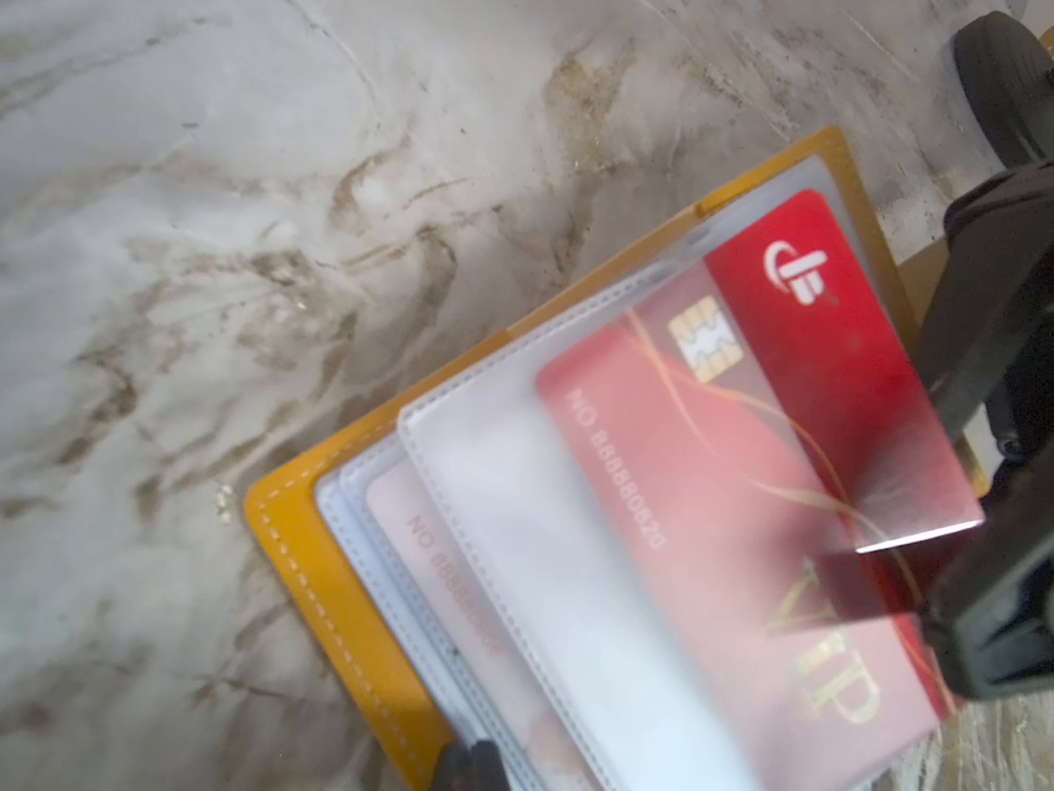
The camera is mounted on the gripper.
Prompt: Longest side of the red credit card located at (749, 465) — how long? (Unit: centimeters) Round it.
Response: ~8 centimetres.

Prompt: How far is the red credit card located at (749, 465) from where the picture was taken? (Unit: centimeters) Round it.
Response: ~9 centimetres.

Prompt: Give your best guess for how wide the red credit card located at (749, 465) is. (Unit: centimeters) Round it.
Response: ~5 centimetres.

